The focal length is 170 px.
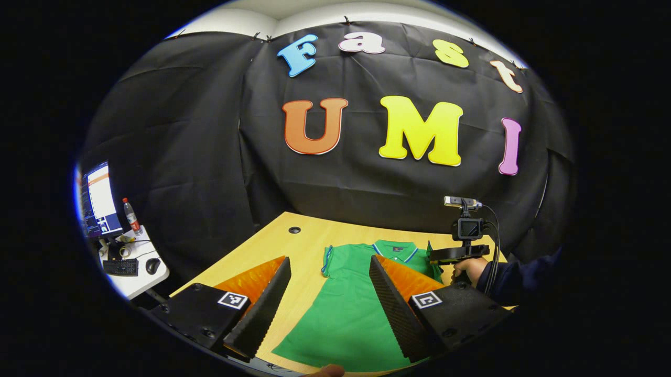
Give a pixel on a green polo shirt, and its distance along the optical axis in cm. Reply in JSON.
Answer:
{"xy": [349, 308], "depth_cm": 31.9}

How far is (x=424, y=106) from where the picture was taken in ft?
1.68

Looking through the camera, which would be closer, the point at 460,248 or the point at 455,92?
the point at 460,248

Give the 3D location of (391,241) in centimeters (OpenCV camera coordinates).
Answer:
(21.9, 21.4, 58.9)

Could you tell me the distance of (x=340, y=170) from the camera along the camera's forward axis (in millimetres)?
697

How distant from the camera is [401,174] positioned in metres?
0.62

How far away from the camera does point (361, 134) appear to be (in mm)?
630

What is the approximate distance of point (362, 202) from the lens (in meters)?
0.71

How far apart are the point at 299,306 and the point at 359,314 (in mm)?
147

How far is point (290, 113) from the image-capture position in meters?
0.69

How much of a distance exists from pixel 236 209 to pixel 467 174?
110.8cm

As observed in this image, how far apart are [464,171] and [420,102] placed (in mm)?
363

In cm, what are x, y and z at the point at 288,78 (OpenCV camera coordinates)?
(-23.8, -66.4, 64.6)

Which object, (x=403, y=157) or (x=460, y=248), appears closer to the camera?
(x=460, y=248)

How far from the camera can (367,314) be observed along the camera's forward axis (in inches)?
11.60

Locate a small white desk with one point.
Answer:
[145, 280]

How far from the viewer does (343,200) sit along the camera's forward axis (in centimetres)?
73.1

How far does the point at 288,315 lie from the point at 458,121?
91.6 centimetres
